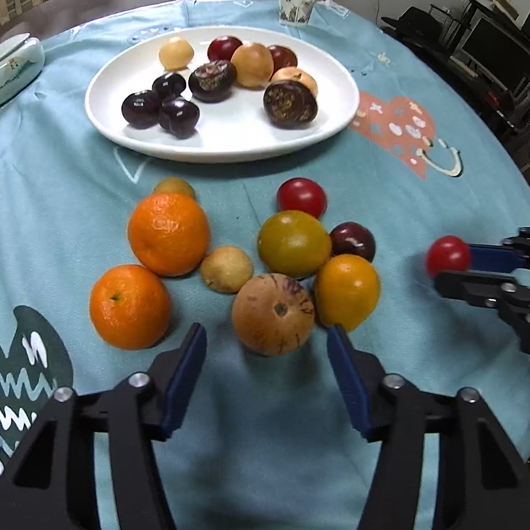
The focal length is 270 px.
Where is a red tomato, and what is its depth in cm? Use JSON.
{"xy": [301, 197], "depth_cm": 16.0}
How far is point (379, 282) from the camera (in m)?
0.14
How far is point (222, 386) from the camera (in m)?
0.13
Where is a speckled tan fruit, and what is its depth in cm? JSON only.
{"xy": [273, 319], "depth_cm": 12.1}
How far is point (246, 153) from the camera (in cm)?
15.6
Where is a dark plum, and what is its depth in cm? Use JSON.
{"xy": [353, 240], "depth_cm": 15.7}
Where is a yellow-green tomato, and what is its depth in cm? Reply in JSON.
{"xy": [293, 242], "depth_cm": 13.8}
